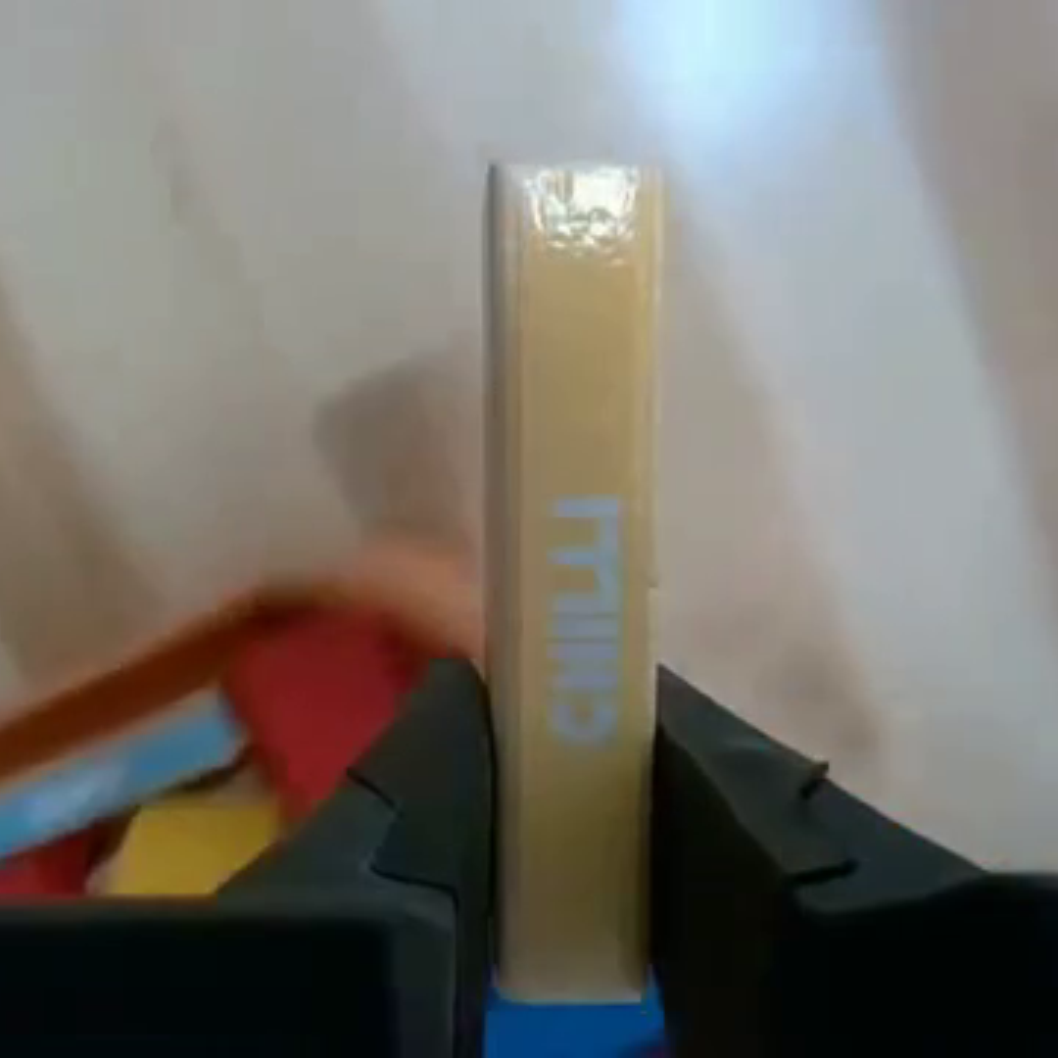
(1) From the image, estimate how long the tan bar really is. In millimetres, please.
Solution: 70 millimetres
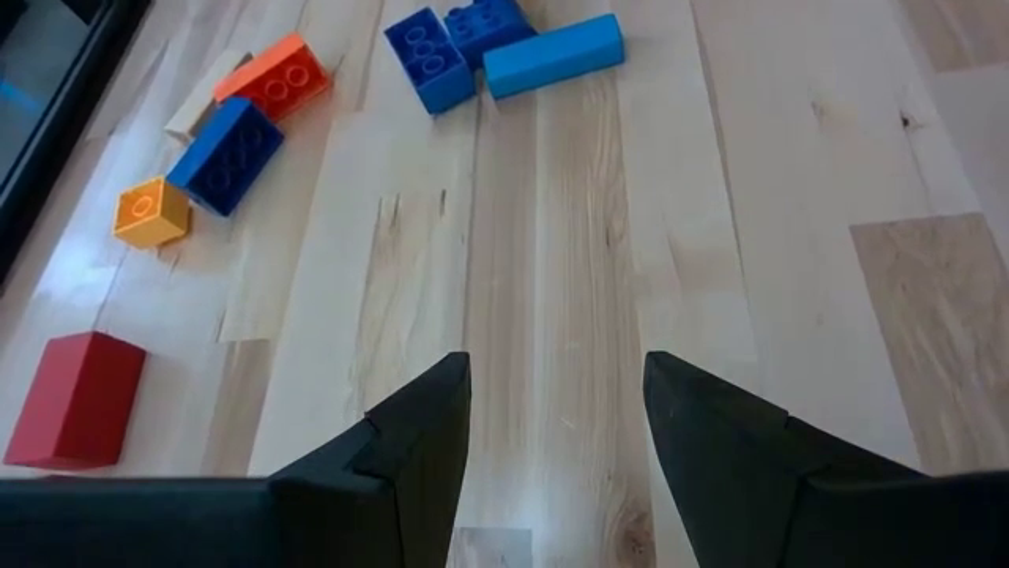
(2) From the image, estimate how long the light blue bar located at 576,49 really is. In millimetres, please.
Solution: 74 millimetres
